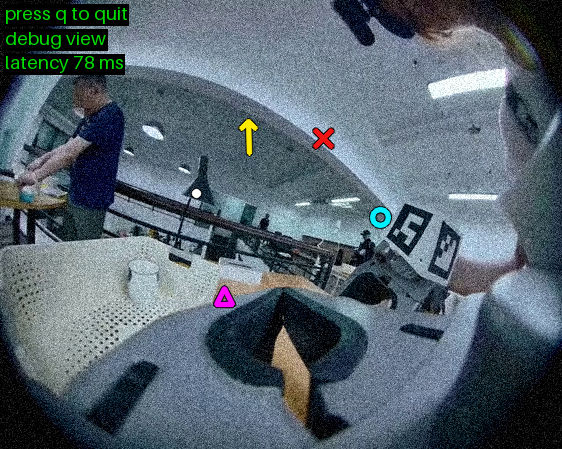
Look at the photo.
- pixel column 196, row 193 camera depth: 443 mm
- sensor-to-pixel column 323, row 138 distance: 1357 mm
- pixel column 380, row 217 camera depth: 4209 mm
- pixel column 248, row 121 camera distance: 2664 mm
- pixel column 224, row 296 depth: 399 mm
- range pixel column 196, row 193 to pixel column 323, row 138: 1523 mm
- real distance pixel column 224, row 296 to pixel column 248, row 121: 3586 mm
